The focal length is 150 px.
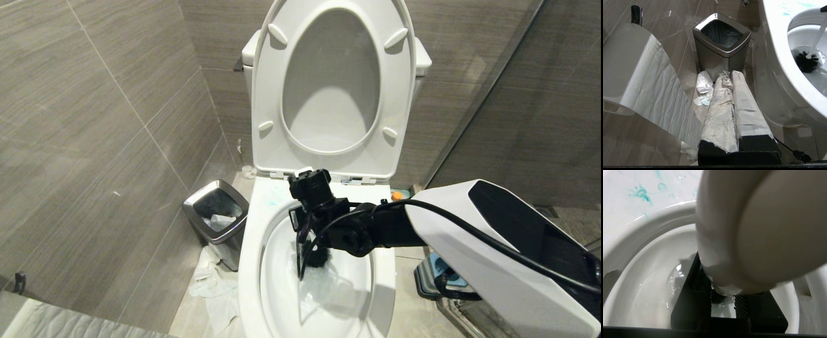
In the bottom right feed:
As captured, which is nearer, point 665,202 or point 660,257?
point 665,202

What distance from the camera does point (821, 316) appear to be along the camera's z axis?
0.193 m

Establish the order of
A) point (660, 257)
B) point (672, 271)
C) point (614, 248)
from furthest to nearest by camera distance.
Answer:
point (672, 271) > point (660, 257) > point (614, 248)

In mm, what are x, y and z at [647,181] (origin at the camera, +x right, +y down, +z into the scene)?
(-74, -80, 162)

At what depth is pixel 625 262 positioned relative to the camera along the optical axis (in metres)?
0.196

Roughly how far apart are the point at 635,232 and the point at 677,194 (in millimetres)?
65

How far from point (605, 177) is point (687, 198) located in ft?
0.304

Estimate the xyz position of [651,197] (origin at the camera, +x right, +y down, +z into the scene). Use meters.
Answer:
(-0.070, -0.063, 0.163)

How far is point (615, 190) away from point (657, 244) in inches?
3.39

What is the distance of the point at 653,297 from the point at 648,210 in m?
0.174

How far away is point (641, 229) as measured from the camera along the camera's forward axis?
17.2 centimetres

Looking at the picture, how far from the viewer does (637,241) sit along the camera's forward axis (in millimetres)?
185

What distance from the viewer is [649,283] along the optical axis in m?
0.257

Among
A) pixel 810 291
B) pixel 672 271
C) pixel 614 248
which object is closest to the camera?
pixel 614 248

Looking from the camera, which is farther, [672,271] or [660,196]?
[672,271]

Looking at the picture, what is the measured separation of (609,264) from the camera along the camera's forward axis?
0.169m

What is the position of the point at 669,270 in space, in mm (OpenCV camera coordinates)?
(-85, 30, 275)

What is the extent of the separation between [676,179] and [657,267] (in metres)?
0.149

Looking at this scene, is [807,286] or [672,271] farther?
[672,271]

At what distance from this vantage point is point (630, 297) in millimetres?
233

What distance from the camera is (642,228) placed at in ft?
0.563

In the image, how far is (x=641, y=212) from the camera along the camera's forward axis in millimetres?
163

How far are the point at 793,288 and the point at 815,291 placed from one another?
0.054 metres
